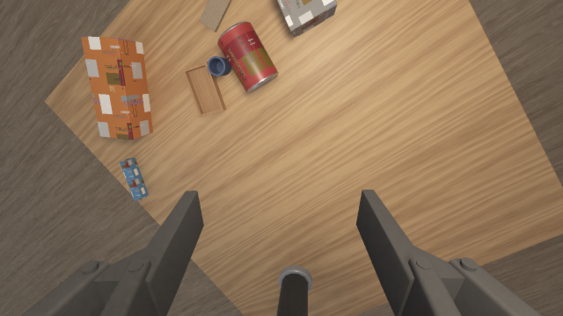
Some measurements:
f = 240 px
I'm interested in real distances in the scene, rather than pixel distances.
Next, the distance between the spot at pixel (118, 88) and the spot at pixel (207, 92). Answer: Roughly 17.0 cm.
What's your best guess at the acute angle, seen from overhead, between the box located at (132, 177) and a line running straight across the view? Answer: Roughly 80 degrees.
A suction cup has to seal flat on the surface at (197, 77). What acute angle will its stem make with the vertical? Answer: Roughly 0 degrees.
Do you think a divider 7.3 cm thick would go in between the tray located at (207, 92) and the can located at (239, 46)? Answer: No.
